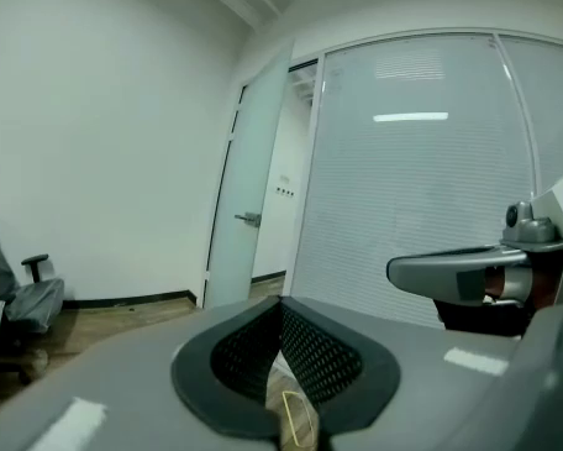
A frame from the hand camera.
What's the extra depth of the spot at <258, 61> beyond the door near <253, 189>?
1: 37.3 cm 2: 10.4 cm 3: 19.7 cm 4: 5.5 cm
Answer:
1: 37.3 cm
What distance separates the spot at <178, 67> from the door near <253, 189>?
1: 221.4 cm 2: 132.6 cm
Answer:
2: 132.6 cm
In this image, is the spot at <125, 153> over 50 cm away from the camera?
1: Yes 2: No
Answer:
1: Yes
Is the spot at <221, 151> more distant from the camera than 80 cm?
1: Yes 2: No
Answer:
1: Yes
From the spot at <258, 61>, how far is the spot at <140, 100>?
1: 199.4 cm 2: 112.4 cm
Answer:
2: 112.4 cm
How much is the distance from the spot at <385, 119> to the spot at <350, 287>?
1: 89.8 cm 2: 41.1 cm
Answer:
1: 89.8 cm
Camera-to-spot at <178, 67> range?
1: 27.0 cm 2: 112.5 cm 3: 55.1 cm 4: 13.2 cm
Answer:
2: 112.5 cm
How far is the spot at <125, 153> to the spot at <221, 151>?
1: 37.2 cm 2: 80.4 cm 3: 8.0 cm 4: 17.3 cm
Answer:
2: 80.4 cm
